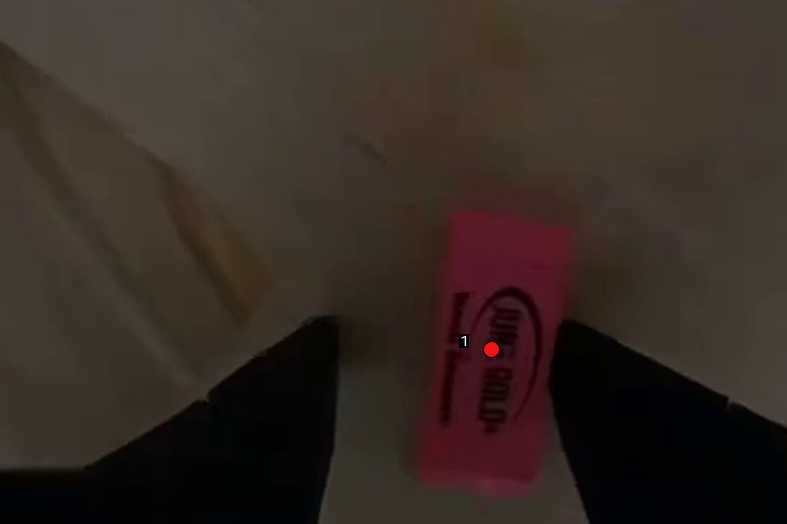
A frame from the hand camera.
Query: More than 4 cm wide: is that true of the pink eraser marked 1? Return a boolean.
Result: false
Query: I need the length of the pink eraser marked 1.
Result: 4.8 cm
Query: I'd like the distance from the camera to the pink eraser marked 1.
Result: 10.6 cm
